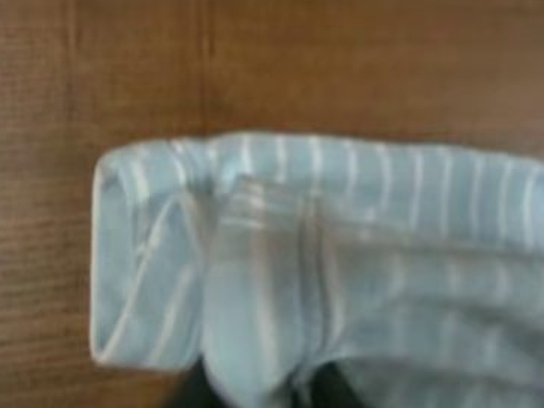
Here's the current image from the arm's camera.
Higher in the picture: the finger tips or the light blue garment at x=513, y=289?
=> The light blue garment at x=513, y=289.
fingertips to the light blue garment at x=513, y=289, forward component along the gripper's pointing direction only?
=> 4.1cm.
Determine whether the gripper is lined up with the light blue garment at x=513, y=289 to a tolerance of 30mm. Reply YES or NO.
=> NO.
